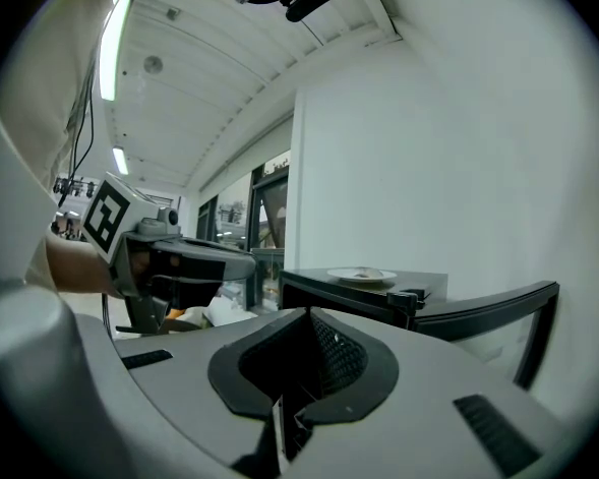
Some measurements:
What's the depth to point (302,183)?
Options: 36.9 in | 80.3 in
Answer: 36.9 in
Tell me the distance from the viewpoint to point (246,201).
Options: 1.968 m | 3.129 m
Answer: 1.968 m
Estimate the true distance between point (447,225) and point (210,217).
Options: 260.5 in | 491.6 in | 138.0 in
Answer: 138.0 in
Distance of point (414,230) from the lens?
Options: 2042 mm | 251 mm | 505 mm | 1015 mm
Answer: 505 mm
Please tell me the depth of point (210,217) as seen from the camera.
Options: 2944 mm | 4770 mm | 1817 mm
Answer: 2944 mm
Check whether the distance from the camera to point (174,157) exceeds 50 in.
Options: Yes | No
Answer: Yes
